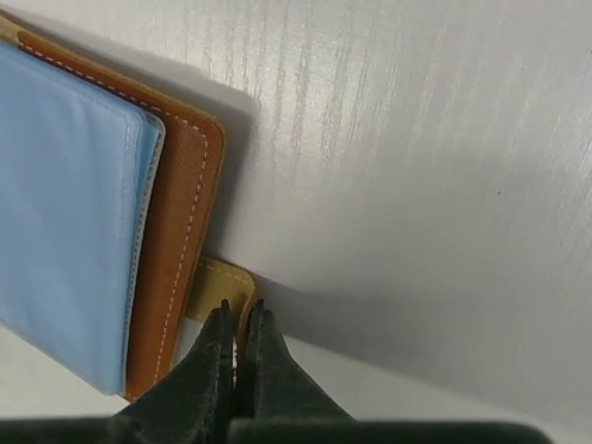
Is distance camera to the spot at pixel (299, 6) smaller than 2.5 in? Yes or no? No
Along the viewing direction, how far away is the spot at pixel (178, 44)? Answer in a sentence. I'd say 4.8 in.
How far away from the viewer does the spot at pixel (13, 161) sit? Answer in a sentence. I'd estimate 5.4 in.
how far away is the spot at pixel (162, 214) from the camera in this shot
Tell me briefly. Roughly 5.2 in.
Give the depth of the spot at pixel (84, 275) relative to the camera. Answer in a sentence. It's roughly 5.6 in from the lens.
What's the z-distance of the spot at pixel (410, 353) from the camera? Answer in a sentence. I'd estimate 5.5 in.
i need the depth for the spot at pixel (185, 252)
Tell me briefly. About 5.3 in from the camera.
